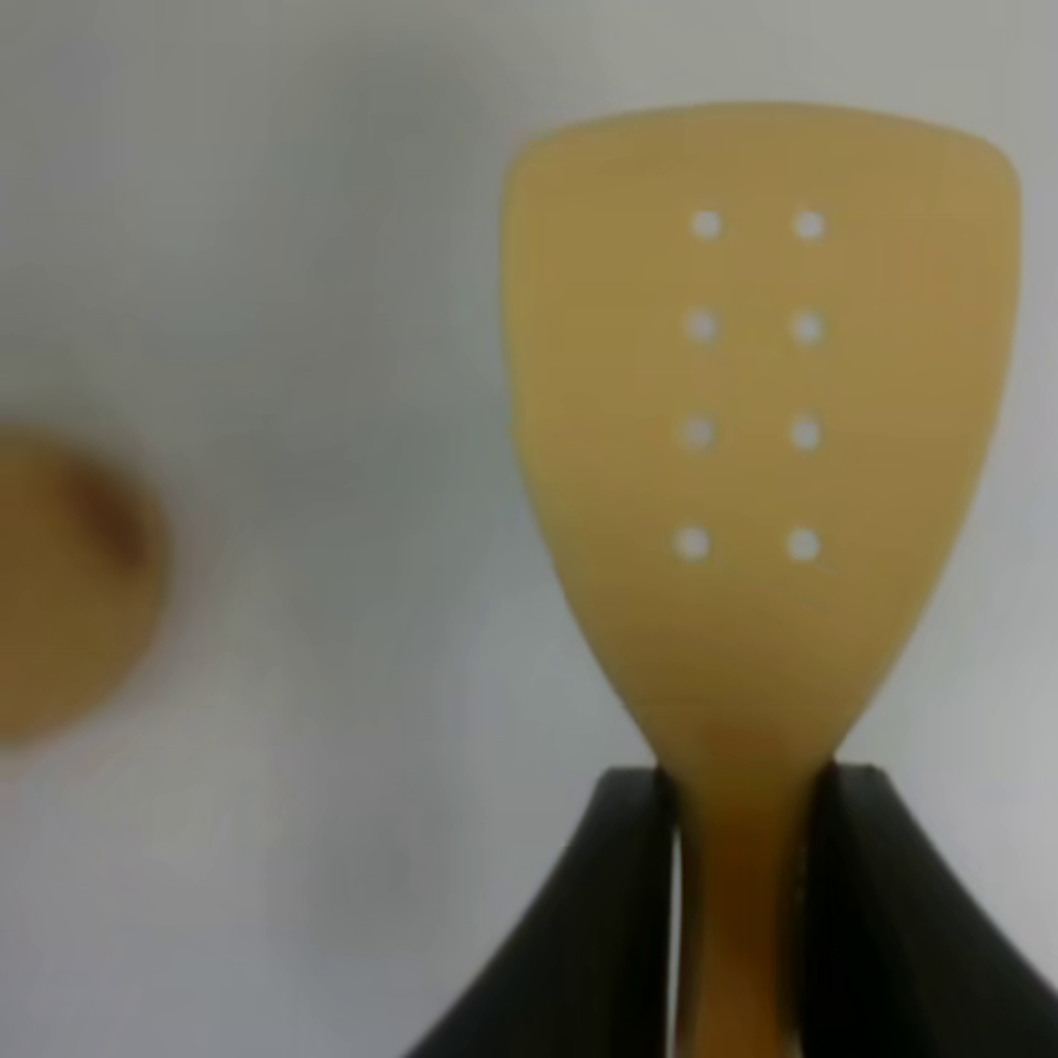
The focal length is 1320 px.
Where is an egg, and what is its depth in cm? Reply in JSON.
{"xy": [67, 578], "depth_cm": 22.7}
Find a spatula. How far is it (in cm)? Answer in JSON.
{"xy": [761, 422], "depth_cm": 11.5}
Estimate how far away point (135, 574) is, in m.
0.242
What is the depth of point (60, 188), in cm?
25.2
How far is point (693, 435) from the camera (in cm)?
11.5
